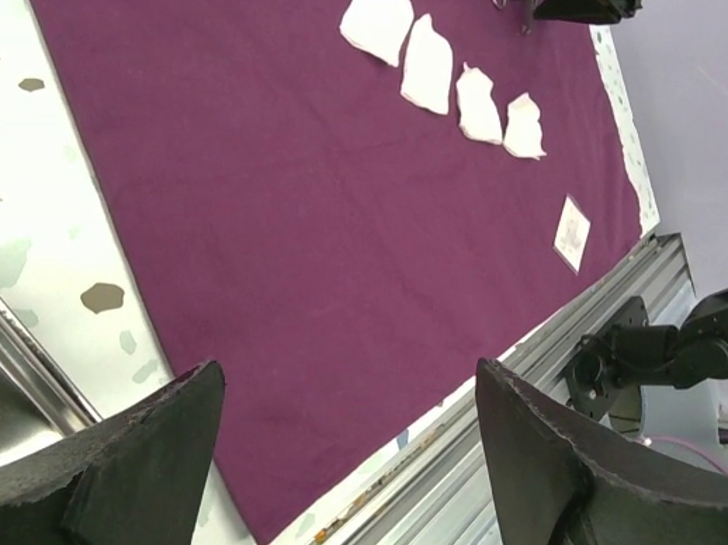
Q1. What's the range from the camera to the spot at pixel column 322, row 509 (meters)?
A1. 0.324 m

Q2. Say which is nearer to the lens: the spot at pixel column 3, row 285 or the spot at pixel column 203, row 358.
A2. the spot at pixel column 3, row 285

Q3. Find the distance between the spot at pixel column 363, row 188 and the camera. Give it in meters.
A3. 0.374 m

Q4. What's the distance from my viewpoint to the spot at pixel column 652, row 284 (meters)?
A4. 0.697 m

